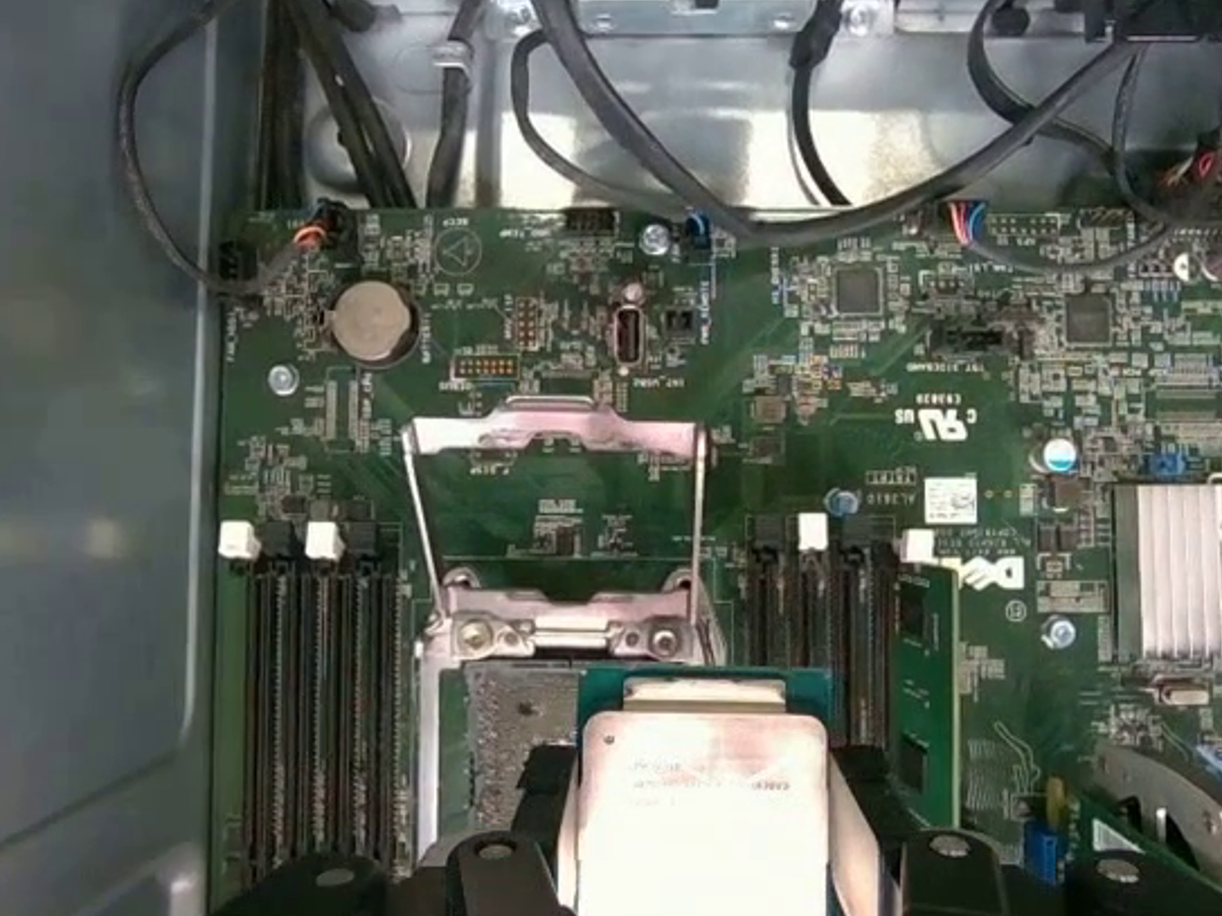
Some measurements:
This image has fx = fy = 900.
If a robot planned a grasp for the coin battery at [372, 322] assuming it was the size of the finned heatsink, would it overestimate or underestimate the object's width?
overestimate
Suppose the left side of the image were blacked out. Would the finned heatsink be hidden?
no
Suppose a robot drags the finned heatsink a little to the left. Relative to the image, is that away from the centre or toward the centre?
toward the centre
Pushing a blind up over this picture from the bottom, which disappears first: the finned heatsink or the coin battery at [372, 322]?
the finned heatsink
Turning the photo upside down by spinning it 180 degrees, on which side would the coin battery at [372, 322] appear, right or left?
right
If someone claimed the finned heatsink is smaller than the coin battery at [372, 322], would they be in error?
yes
